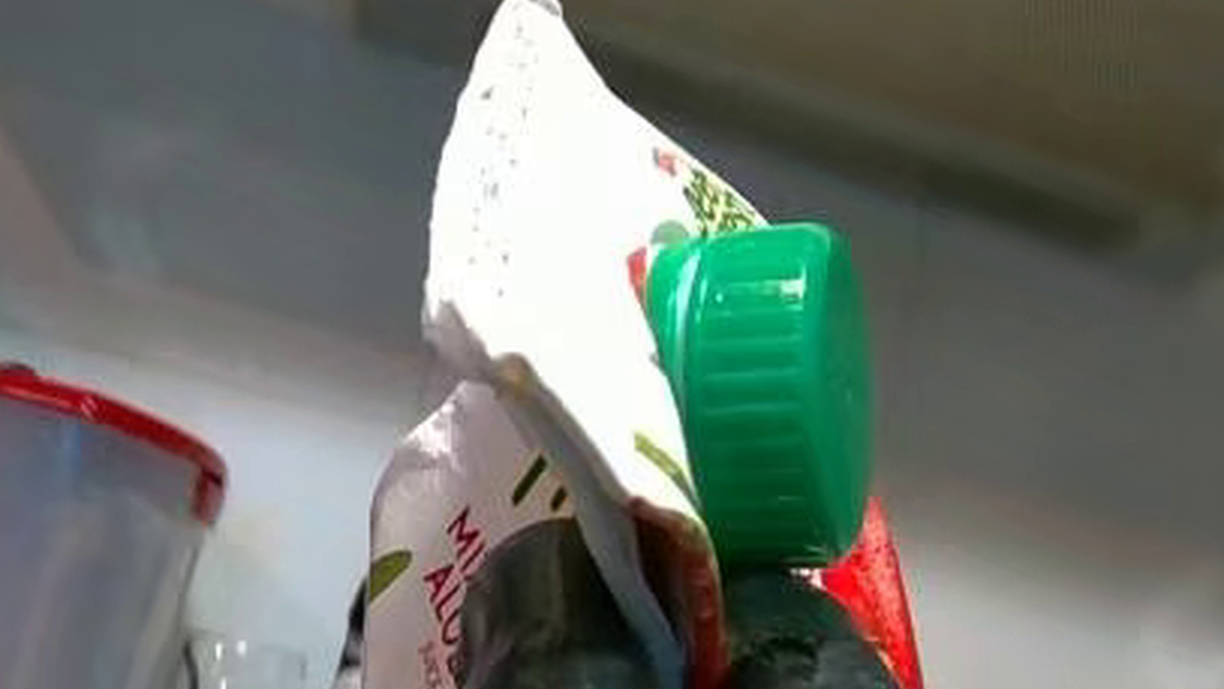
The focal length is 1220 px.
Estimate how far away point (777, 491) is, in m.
0.09
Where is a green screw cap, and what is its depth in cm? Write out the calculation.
Position in the image: (759, 392)
Edge pixels: (737, 230), (817, 566)
Apparent span = sqrt((817 - 737)^2 + (566 - 230)^2) = 345 px
Physical span: about 2.7 cm
Depth = focal length * physical span / apparent span = 1220 * 2.7 / 345 = 9.5 cm
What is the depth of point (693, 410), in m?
0.09
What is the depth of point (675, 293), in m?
0.09
